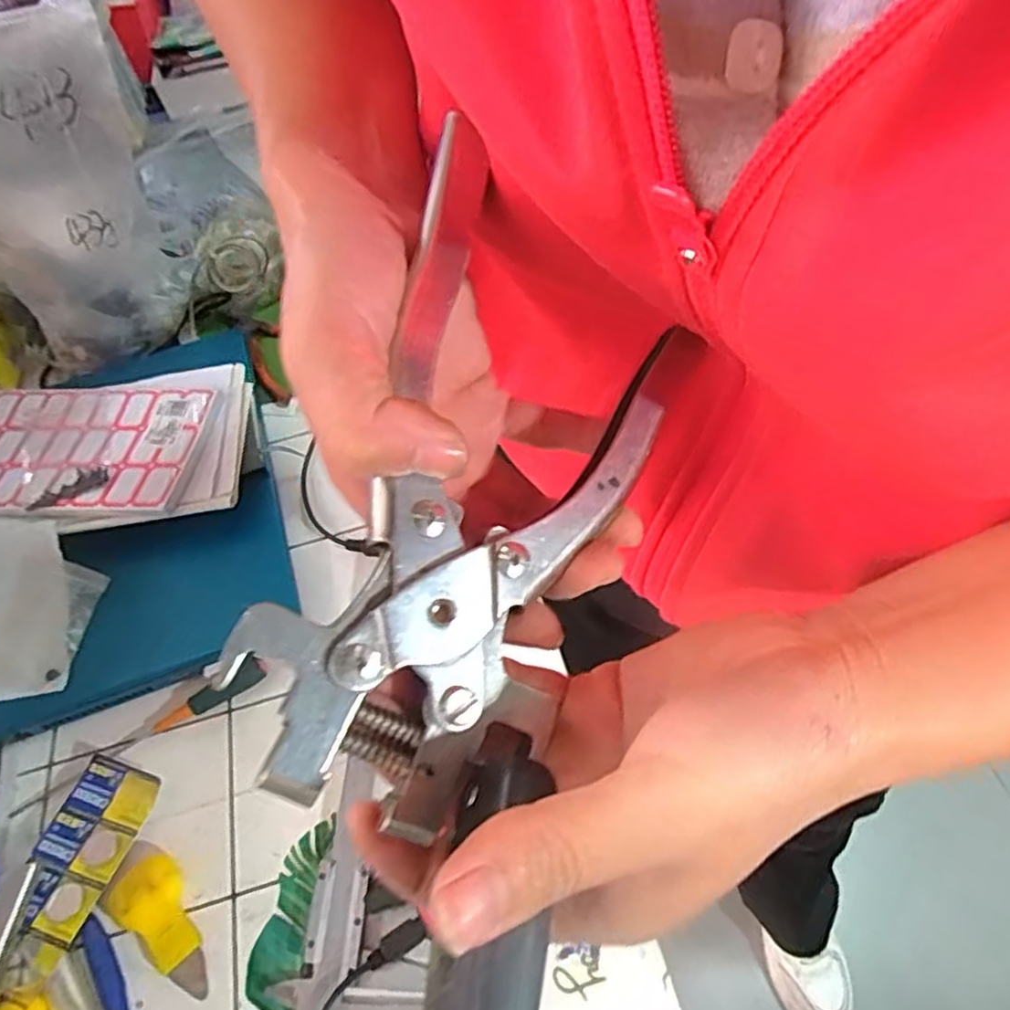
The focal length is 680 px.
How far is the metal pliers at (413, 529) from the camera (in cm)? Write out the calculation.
Edge pixels: (459, 110), (212, 690)
Physical span parallel to the image plane ~ 17.6 cm
Span in the image = sqrt((459 - 212)**2 + (690 - 110)**2) = 630 px
Depth = focal length * physical span / span in the image = 680 * 17.6 / 630 = 19.0 cm
